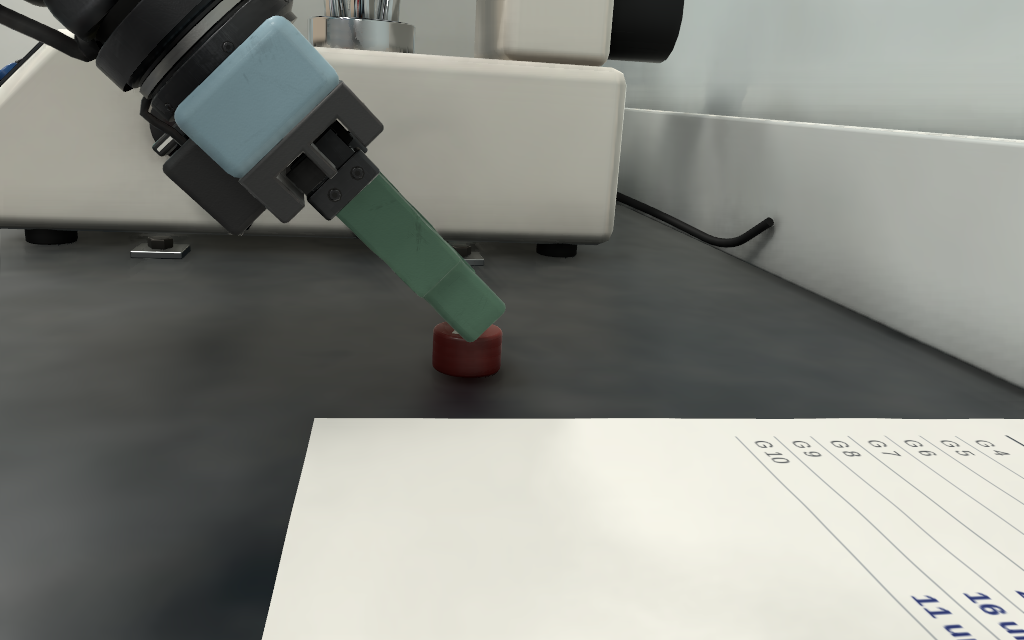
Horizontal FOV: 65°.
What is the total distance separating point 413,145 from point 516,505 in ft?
1.238

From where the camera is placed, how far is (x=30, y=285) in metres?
0.445

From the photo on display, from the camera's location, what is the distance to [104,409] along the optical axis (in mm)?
288

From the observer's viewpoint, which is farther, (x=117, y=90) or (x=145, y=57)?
(x=117, y=90)

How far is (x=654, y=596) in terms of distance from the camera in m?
0.198

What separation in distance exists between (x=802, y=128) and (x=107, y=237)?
49.7 centimetres

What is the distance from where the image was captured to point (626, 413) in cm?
31.5

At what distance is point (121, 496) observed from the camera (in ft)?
0.755

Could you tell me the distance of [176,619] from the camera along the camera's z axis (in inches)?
7.07

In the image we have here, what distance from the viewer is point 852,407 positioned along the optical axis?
0.336 m

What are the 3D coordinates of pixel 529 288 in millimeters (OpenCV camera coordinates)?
(11, -20, 510)

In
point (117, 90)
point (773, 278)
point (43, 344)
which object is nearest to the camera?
point (43, 344)

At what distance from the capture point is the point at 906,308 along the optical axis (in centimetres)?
44.3

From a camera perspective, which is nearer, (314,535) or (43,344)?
(314,535)

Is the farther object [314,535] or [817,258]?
[817,258]

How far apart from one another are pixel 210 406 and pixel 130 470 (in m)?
0.053

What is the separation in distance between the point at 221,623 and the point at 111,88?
44.8 cm

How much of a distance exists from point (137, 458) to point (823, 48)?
0.537 m

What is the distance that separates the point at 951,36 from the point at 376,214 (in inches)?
14.39

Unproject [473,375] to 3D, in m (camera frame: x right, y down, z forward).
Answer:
(-0.016, 0.023, 0.341)

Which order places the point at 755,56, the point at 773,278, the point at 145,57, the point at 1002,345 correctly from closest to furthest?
the point at 145,57 < the point at 1002,345 < the point at 773,278 < the point at 755,56

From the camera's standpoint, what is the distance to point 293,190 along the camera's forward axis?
27.2cm

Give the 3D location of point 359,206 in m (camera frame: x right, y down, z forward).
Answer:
(-0.054, -0.040, 0.287)
